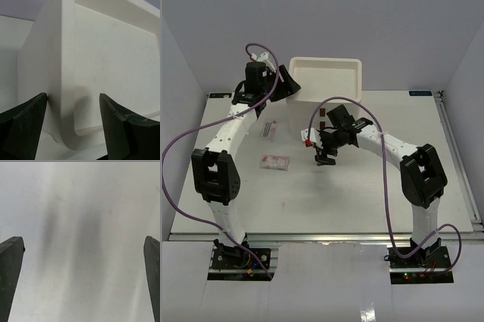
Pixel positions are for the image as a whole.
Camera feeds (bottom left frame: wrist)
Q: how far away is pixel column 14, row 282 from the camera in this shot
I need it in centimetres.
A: About 14.4 centimetres.
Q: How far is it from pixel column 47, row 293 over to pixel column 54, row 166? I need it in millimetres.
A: About 116 millimetres.
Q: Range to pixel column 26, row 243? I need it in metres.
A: Approximately 0.237 metres.
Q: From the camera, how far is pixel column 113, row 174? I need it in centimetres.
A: Roughly 23.8 centimetres from the viewpoint.
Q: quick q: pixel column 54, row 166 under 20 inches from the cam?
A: Yes
